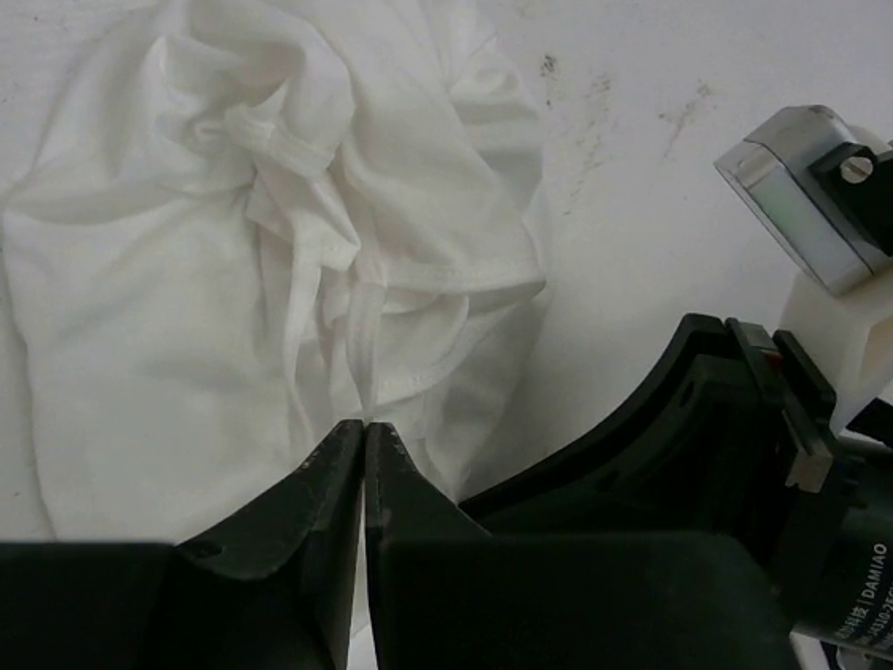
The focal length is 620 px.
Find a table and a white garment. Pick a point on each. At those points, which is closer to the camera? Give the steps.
Table: pixel (649, 73), depth ≈ 29.8 cm
White garment: pixel (220, 280), depth ≈ 20.3 cm
Depths: 20.3 < 29.8
Closer to the camera: white garment
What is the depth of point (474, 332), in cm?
20.2
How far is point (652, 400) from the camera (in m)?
0.186
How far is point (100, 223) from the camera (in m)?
0.190
